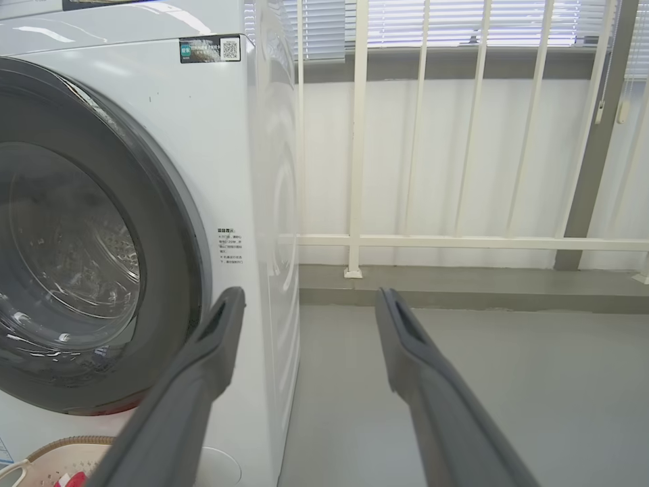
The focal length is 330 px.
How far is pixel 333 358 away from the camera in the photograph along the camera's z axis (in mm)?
992

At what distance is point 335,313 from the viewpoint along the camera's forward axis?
49.83 inches

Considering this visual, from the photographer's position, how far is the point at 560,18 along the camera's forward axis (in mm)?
1201

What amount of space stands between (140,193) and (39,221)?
237 mm

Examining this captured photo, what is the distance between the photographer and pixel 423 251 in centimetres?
153.9

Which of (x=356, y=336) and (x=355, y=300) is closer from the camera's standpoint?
(x=356, y=336)

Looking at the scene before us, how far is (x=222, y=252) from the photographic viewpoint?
426 millimetres

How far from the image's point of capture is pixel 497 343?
109.6 cm

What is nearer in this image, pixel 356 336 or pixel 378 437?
pixel 378 437

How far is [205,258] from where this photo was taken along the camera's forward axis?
41.2 centimetres

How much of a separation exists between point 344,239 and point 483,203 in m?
0.58

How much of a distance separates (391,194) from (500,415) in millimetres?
908

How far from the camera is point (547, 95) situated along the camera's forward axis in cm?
131.6

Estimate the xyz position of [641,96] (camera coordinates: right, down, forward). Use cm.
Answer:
(113.5, -52.7, 126.2)

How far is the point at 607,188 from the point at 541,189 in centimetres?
24.5

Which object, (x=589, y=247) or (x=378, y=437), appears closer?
(x=378, y=437)

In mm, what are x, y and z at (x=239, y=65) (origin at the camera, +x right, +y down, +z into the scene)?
(-94, -195, 370)

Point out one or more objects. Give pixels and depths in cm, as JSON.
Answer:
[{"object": "white railing", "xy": [475, 239], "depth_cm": 139.5}]
